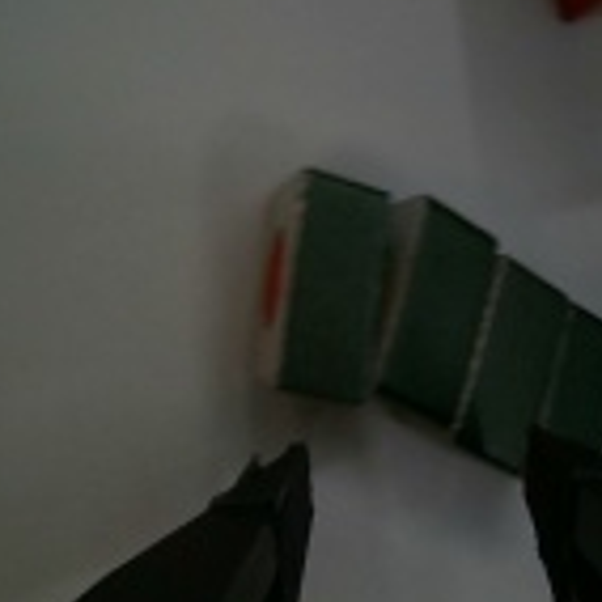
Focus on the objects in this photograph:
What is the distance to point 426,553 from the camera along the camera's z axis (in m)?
0.176

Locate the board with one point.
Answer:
(95, 103)

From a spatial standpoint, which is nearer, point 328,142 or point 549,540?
point 549,540

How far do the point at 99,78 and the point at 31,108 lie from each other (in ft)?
0.052

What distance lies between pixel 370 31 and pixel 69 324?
93 millimetres

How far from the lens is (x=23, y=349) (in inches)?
6.40

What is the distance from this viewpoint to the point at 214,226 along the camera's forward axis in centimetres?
16.9

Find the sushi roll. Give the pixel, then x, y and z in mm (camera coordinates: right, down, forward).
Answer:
(455, 324), at (37, 4, 155)

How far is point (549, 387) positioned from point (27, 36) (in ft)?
0.452

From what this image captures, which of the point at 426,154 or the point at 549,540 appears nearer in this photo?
the point at 549,540

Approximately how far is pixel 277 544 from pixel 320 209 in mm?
59

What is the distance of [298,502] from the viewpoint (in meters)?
0.136

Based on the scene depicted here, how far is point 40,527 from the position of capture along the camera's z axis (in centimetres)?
16.2

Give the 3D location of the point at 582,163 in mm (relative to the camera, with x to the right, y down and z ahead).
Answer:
(81, -30, 185)

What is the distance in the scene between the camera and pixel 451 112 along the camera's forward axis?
0.179 meters

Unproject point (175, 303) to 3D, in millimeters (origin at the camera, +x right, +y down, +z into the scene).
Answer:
(-30, 1, 168)

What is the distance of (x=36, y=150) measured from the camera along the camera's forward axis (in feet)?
0.538

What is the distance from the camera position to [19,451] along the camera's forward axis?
0.162 m
